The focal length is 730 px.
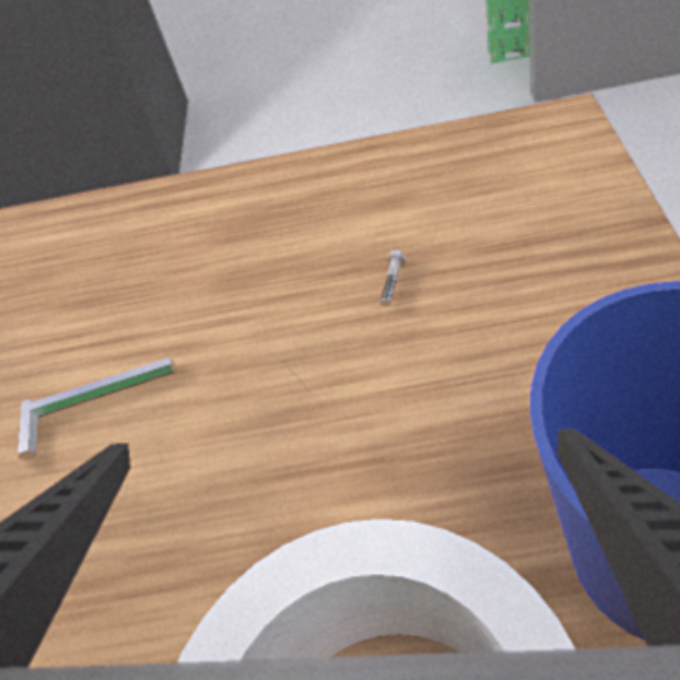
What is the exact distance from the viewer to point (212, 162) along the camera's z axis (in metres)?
1.715

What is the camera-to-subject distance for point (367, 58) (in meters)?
1.886

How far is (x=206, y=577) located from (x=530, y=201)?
221mm

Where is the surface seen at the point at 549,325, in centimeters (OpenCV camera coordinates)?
(8.7, -0.6, 30.2)

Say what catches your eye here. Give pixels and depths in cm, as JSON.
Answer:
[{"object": "bolt", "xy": [390, 284], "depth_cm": 32.5}, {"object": "hex key", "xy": [80, 397], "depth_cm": 32.0}]

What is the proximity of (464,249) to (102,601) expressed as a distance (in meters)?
0.205

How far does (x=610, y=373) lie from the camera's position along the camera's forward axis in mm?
219

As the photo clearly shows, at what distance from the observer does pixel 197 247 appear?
0.375 m

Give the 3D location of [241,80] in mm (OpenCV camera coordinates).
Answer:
(-265, -699, 1929)

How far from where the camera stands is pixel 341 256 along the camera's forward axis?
13.80 inches

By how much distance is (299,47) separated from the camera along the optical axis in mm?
1989

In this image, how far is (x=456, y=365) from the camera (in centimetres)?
29.8

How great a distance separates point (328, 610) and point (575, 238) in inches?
7.89

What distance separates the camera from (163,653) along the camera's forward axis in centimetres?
25.1
